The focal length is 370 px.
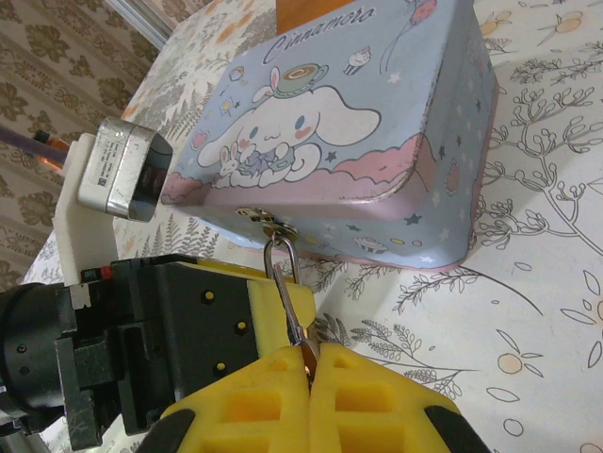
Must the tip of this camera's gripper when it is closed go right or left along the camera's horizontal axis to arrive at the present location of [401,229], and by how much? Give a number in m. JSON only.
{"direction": "right", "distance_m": 0.038}

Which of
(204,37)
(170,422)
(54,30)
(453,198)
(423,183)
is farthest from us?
(54,30)

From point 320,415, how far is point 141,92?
0.775m

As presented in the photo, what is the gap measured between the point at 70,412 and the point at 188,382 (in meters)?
0.041

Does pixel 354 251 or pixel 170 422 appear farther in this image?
pixel 354 251

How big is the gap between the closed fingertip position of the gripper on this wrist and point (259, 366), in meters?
0.018

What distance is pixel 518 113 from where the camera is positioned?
0.640 feet

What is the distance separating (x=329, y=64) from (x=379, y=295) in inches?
4.84

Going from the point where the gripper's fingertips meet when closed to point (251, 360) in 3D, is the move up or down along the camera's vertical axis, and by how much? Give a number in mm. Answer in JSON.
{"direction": "down", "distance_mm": 18}

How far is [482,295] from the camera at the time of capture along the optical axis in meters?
0.164

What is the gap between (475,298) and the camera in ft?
0.542

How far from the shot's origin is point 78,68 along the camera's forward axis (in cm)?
72.8

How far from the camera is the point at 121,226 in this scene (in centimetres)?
45.1

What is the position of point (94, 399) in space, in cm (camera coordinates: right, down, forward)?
(-7.6, 6.3, 13.1)

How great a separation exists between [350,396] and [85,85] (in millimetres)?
865

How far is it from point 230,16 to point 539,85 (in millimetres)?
531

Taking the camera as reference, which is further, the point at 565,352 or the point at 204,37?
the point at 204,37

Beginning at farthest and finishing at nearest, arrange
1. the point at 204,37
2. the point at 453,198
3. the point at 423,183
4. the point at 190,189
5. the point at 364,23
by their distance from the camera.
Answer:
the point at 204,37 > the point at 190,189 > the point at 364,23 > the point at 453,198 > the point at 423,183

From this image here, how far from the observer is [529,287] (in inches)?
6.07

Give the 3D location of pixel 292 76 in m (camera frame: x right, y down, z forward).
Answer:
(-0.007, -0.084, 0.206)

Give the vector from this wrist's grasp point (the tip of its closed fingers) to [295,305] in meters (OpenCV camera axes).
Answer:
(-0.005, 0.001, 0.076)

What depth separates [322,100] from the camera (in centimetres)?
17.7

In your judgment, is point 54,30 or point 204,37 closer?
point 204,37

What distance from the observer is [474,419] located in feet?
0.473

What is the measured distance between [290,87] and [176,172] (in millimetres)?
95

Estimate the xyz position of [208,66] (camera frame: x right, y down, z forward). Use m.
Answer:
(-0.140, -0.233, 0.534)

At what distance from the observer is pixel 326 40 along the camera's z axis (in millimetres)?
201
